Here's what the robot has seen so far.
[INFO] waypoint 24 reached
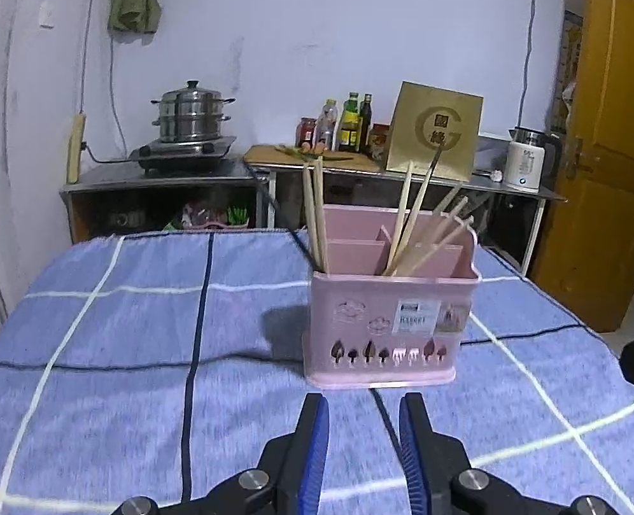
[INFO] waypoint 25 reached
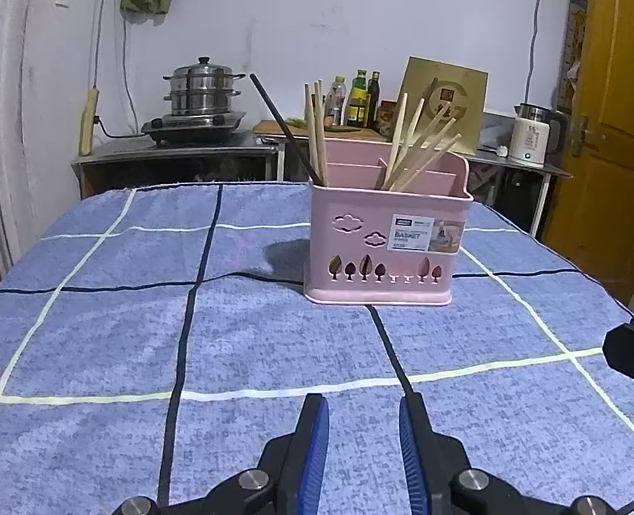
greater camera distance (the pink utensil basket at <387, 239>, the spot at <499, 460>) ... The pink utensil basket at <387, 239>.
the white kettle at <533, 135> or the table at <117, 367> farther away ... The white kettle.
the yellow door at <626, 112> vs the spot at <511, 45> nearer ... The yellow door at <626, 112>.
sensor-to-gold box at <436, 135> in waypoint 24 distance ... 122 centimetres.
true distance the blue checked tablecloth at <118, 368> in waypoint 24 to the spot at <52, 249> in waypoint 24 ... 106 centimetres.
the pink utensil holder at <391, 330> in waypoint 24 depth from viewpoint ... 32 centimetres.
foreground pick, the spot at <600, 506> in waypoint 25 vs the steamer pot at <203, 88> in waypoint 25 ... The spot at <600, 506> in waypoint 25.
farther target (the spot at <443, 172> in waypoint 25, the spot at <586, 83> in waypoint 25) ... The spot at <586, 83> in waypoint 25.
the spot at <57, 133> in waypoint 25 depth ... 102 centimetres.
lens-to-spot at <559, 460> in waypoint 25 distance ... 19 centimetres.
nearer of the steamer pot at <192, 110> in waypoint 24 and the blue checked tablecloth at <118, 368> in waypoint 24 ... The blue checked tablecloth.
